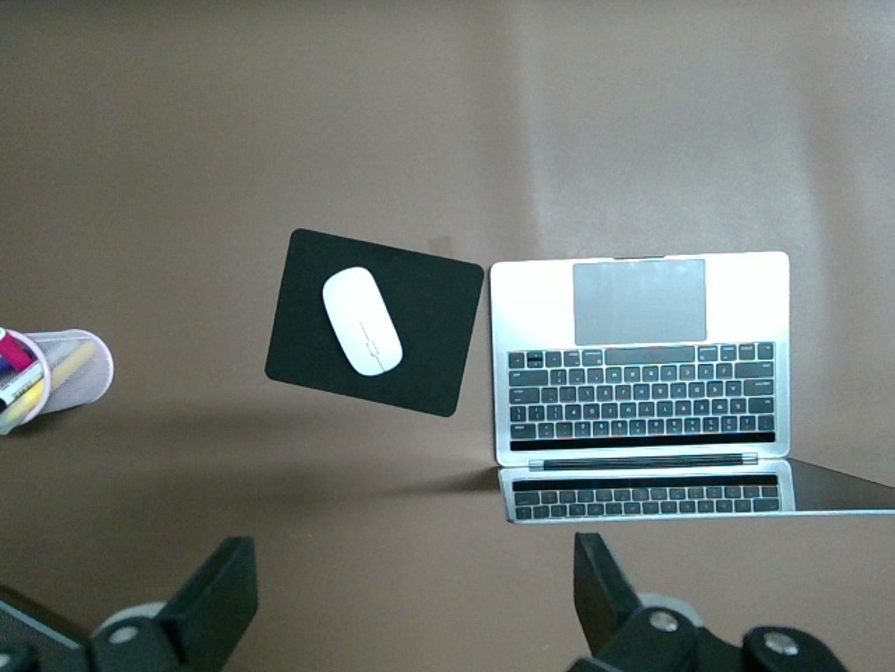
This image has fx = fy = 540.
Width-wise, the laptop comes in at 30.1 cm.
